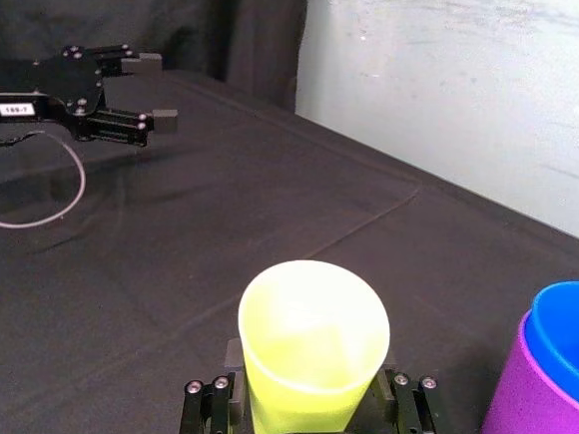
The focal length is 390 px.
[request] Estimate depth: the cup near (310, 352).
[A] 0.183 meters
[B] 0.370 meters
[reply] [A] 0.183 meters
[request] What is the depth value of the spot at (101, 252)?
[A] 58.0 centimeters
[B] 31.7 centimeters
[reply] [B] 31.7 centimeters
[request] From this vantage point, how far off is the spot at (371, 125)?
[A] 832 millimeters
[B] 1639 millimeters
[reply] [A] 832 millimeters
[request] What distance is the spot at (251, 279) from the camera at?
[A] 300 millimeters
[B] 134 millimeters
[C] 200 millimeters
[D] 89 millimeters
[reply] [A] 300 millimeters
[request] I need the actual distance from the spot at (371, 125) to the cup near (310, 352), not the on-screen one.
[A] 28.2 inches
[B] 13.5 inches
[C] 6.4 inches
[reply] [A] 28.2 inches
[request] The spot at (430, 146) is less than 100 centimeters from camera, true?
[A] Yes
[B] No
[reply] [A] Yes
